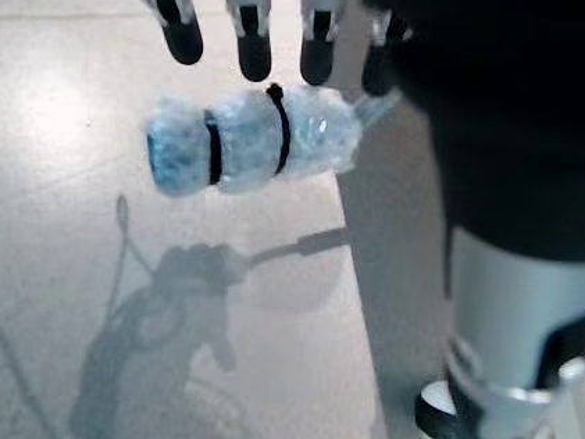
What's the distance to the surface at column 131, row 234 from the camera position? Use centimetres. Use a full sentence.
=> In this image, the depth of the surface at column 131, row 234 is roughly 46.3 cm.
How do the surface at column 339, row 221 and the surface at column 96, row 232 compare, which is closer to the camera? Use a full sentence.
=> In the depth comparison of the surface at column 339, row 221 and the surface at column 96, row 232, the closer one is the surface at column 96, row 232.
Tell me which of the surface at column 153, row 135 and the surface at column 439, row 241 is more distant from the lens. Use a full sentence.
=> Between the surface at column 153, row 135 and the surface at column 439, row 241, the more distant from the lens is the surface at column 439, row 241.
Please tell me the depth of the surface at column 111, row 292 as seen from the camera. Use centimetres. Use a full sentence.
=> Seen from the camera, the surface at column 111, row 292 lies at a depth of 45.0 cm.
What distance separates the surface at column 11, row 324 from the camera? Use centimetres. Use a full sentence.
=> Seen from the camera, the surface at column 11, row 324 lies at a depth of 41.4 cm.
